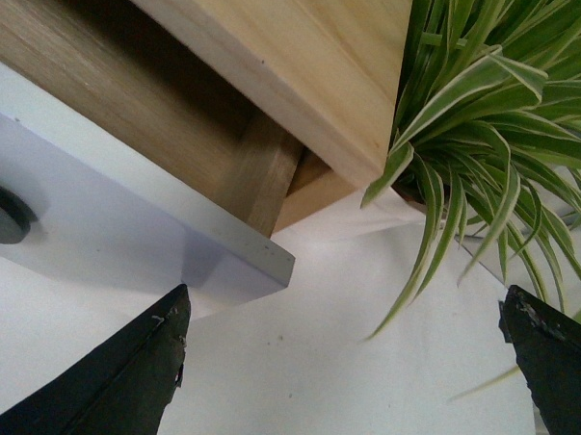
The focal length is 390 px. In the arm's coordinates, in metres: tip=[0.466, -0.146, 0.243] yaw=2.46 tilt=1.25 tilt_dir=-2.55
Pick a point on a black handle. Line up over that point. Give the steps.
Black handle: pixel (13, 214)
Where the gripper would land: (97, 389)
Offset right in the image ≈ -0.073 m
Offset up in the image ≈ 0.013 m
Image right, in the arm's axes = (cos(yaw), sin(yaw)) = (cos(2.46), sin(2.46)) = (-0.777, 0.630)
Image up, in the arm's axes = (-sin(yaw), cos(yaw)) = (-0.630, -0.777)
Move = offset right × image right + offset up × image up = -0.073 × (-0.777, 0.630) + 0.013 × (-0.630, -0.777) = (0.049, -0.056) m
Target = tip + move = (0.466, -0.146) + (0.049, -0.056) = (0.515, -0.202) m
Length of the move = √(0.049² + (-0.056)²) = 0.074 m
Lined up before moving (within 0.02 m)? 0.074 ≥ 0.02, so no
